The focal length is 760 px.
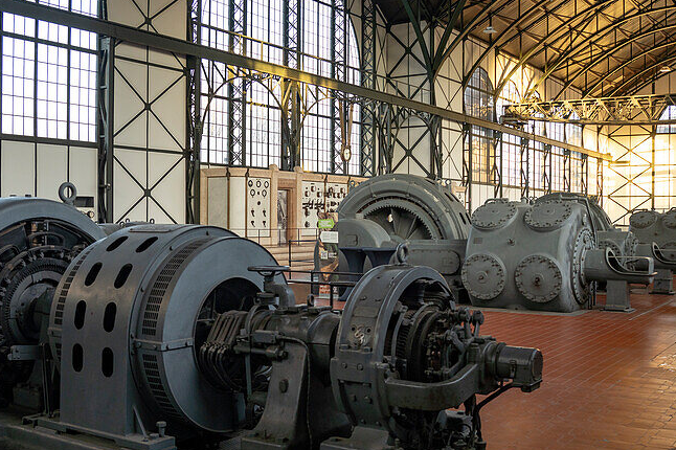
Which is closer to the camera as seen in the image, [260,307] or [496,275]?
[260,307]

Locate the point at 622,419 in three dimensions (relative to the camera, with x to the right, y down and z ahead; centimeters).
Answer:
(227, 155, 607)

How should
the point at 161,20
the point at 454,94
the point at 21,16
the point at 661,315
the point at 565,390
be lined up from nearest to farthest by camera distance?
the point at 565,390 → the point at 661,315 → the point at 21,16 → the point at 161,20 → the point at 454,94

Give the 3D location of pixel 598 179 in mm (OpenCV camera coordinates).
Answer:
(17366, -3047, 50184)

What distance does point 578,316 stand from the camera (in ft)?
39.7

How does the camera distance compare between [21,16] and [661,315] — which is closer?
[661,315]

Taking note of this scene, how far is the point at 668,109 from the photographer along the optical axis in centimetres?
4759

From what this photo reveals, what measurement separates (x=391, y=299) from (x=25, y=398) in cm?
296

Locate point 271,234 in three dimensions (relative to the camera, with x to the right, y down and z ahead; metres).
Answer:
(-1.94, 0.28, 22.37)

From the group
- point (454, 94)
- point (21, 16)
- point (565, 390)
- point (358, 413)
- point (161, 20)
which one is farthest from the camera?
point (454, 94)

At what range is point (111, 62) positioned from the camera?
18998 mm

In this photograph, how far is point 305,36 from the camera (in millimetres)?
25665

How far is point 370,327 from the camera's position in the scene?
3.82 meters

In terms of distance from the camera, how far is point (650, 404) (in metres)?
6.53

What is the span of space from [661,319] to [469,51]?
24.8 meters

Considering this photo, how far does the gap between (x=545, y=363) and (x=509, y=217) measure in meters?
4.93

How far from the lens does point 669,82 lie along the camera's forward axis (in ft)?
153

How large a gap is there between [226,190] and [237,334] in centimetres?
1707

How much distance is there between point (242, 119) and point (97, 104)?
5.10 m

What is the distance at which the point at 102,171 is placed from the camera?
19197 mm

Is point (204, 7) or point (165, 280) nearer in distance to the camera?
point (165, 280)

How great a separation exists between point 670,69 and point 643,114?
3385mm

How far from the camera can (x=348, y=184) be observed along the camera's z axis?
26.1m
